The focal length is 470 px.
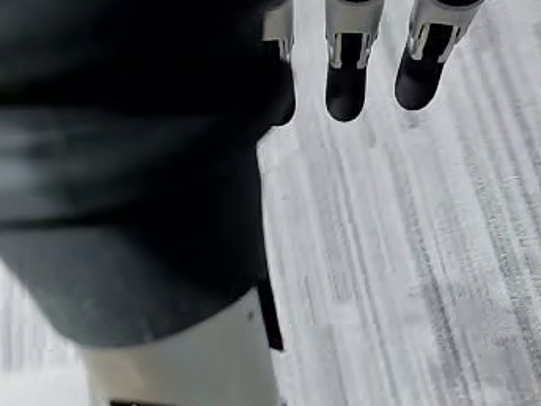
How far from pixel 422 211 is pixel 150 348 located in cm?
60.7

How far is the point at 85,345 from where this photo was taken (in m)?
0.067

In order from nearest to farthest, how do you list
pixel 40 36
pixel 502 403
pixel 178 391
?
pixel 40 36 → pixel 178 391 → pixel 502 403

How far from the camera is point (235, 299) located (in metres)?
0.071

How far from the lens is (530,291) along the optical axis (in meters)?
0.531

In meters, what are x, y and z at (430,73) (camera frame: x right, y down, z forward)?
(0.052, -0.043, 0.150)

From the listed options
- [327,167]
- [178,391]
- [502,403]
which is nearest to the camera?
[178,391]

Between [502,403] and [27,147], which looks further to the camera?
[502,403]

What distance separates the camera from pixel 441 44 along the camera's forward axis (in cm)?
13.1

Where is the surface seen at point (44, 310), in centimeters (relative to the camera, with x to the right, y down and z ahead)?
(-2.9, 1.4, 6.5)

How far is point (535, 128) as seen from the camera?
55.6 cm

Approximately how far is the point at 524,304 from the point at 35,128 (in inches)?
23.43

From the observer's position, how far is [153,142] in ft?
0.178

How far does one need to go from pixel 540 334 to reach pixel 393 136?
323mm

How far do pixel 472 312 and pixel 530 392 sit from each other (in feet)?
0.348

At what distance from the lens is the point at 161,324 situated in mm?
65

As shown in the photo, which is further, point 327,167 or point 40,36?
point 327,167

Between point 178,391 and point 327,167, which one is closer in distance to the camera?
point 178,391

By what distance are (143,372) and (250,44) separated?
0.153 ft

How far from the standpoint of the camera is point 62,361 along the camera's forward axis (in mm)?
1327

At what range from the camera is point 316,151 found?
2.531ft

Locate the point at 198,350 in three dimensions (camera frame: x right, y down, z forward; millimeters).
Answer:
(-10, 21, 70)
